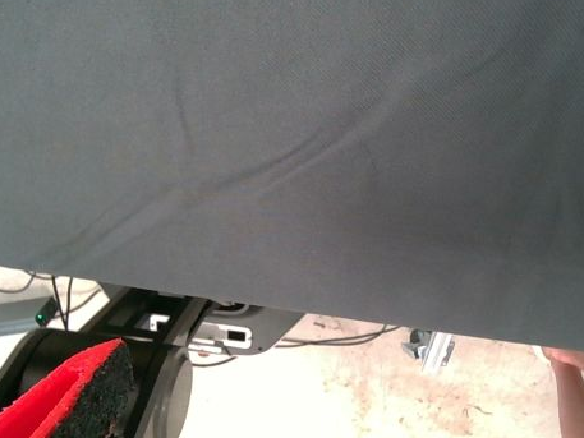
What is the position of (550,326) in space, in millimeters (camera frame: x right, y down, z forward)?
(133, 55, 243)

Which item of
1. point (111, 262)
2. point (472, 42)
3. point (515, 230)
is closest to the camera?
point (472, 42)

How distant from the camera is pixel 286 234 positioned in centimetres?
23.4

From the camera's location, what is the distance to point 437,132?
0.20 m

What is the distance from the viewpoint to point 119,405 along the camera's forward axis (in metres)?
0.09

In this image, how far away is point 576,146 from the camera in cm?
19.6

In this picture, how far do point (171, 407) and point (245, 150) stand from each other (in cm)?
21.0

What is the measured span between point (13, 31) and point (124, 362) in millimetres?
164

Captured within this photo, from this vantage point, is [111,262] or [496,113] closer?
[496,113]

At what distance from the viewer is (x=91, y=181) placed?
23.0 centimetres

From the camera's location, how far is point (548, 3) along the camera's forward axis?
0.17 meters

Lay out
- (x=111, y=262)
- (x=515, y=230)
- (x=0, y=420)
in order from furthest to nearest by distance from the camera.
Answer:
1. (x=111, y=262)
2. (x=515, y=230)
3. (x=0, y=420)

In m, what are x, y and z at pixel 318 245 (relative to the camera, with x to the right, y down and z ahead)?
(0.013, 0.013, 0.235)

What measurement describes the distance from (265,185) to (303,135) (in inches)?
1.15

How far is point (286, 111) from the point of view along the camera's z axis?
20.4cm

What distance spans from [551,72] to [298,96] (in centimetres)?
9.8

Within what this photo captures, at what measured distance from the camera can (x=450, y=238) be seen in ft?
0.74

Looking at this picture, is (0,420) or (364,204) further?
(364,204)

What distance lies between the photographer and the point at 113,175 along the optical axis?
0.23m

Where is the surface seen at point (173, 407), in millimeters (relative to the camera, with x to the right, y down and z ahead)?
(-81, 130, 337)

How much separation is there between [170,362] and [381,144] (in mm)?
183

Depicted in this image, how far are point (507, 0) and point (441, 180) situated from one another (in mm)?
73

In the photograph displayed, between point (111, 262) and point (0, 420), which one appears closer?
point (0, 420)
